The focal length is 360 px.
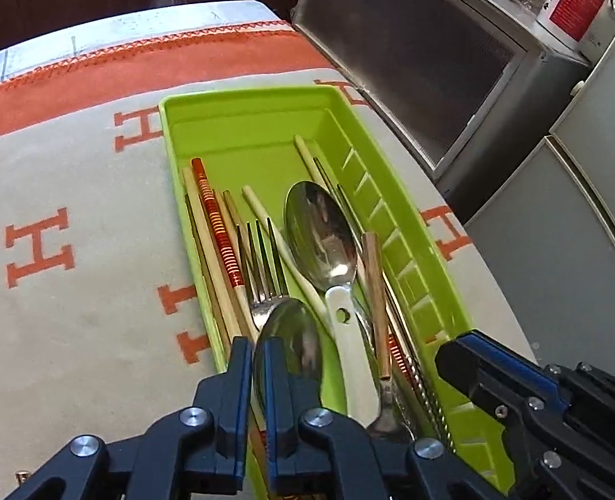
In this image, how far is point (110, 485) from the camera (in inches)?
2.28

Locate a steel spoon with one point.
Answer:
[291,340]

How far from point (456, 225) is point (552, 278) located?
357 mm

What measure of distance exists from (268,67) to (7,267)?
273mm

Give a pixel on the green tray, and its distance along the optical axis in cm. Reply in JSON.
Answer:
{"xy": [248, 119], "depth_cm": 22.0}

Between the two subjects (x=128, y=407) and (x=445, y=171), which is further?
(x=445, y=171)

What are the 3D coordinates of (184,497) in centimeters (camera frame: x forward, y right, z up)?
(5.8, -2.4, -5.2)

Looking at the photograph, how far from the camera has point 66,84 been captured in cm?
23.6

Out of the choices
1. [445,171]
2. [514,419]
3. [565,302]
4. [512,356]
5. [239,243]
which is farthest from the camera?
[445,171]

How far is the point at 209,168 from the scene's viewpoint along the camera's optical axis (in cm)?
22.0

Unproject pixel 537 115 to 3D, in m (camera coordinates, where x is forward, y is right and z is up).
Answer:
(0.465, 0.387, 0.217)

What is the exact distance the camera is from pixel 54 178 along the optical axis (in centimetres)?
19.1

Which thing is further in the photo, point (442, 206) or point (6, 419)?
point (442, 206)

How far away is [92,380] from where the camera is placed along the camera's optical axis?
0.471ft

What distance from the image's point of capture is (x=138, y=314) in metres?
0.167

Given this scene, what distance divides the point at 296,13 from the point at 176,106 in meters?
0.796

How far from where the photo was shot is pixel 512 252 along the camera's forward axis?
0.536 metres

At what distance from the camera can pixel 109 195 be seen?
0.642 feet

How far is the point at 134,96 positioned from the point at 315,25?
68.5cm
